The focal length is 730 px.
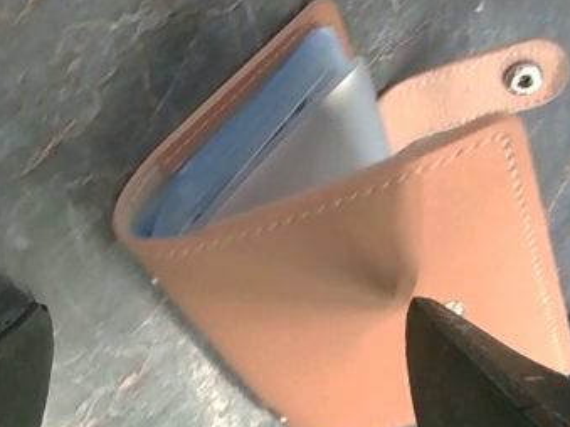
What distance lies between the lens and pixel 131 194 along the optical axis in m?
0.154

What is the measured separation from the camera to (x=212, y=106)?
16.2cm

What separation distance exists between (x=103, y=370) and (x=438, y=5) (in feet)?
0.452

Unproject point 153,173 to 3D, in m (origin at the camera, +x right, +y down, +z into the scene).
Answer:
(-0.029, -0.009, 0.156)

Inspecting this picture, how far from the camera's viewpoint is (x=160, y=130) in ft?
0.512

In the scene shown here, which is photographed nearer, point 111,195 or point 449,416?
point 449,416

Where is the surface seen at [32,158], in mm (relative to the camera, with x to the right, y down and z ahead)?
(-48, -10, 136)

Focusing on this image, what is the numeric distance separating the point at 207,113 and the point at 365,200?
1.87 inches

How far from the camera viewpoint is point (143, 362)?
0.176m

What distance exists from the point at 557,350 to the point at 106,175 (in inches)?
4.59

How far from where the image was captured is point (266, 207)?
0.137m

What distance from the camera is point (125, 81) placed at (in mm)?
145

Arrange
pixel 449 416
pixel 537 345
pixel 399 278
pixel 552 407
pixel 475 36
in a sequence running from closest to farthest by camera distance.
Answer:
pixel 552 407 < pixel 449 416 < pixel 399 278 < pixel 537 345 < pixel 475 36

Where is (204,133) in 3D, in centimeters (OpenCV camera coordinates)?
(-1.8, -1.8, 16.2)

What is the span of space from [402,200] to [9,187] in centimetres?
7.3

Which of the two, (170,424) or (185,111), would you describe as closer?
(185,111)

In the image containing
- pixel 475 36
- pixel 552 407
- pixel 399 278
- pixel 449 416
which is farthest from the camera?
pixel 475 36

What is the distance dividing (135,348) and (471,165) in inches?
3.55

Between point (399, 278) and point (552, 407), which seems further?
point (399, 278)

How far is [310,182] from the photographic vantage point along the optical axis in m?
0.163

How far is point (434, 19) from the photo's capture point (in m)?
0.215

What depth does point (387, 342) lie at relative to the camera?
0.170m

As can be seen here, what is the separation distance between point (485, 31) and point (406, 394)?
119mm
